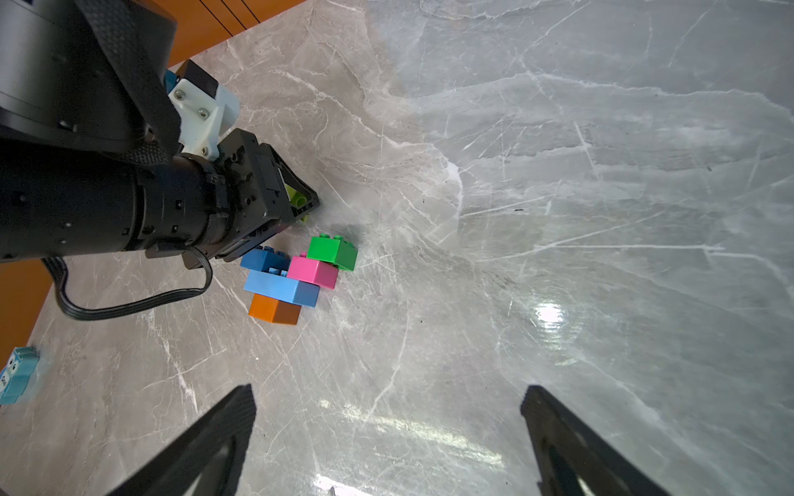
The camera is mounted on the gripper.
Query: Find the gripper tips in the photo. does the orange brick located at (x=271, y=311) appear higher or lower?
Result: The orange brick located at (x=271, y=311) is higher in the photo.
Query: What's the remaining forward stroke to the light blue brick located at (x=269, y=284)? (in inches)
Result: Approx. 5.9 in.
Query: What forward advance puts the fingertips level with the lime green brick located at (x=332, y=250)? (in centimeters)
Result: 14.8 cm ahead.
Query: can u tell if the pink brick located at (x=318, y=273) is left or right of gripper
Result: Should be left.
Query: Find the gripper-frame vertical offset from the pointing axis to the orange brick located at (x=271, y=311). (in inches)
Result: The TCP, moving up or down in the gripper frame to center on the orange brick located at (x=271, y=311), needs to go 2.9 in down.
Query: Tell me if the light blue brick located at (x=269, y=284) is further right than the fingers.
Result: no
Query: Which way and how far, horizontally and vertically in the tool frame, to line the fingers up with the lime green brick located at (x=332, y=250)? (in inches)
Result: Move the gripper 2.0 in to the left and 1.0 in down.
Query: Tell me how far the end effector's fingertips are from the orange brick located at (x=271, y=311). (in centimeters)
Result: 18.4 cm, roughly.
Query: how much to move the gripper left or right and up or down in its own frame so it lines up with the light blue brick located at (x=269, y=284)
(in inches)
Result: The alignment correction needed for the light blue brick located at (x=269, y=284) in the tool frame is 4.4 in to the left and 2.3 in down.
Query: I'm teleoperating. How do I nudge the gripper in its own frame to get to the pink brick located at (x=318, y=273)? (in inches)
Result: In gripper coordinates, the offset from the fingertips to the pink brick located at (x=318, y=273) is 2.5 in to the left, 1.7 in down and 5.7 in forward.
